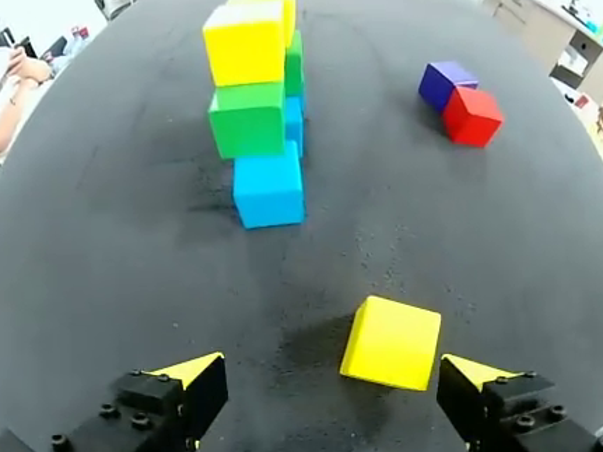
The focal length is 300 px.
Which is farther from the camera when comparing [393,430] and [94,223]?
[94,223]

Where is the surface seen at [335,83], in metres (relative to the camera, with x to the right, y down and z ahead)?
(0.024, -0.112, 0.211)

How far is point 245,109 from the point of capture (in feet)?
0.361

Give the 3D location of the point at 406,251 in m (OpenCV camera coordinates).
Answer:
(0.054, 0.013, 0.145)

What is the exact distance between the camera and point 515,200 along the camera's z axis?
161mm

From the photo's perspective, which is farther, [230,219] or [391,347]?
[230,219]

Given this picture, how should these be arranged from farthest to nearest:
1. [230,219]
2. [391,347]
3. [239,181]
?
[230,219] > [239,181] > [391,347]

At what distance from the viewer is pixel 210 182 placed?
0.166 metres

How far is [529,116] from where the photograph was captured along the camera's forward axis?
210mm

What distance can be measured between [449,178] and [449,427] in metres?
0.144

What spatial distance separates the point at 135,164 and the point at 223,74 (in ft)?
0.343

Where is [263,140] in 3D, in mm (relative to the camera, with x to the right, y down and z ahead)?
(-17, -38, 125)

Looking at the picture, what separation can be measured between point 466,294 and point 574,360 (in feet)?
0.316

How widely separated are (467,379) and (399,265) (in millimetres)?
75

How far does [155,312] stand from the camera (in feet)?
0.427

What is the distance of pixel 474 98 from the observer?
0.164 metres

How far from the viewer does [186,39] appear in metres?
0.262

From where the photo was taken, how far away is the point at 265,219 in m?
0.143

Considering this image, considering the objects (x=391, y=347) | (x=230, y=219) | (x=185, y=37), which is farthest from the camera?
(x=185, y=37)

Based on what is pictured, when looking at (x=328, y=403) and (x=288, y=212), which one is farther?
(x=288, y=212)

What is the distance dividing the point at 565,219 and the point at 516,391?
0.183 metres

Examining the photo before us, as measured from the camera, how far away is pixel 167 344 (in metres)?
0.123

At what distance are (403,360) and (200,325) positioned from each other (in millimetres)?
91
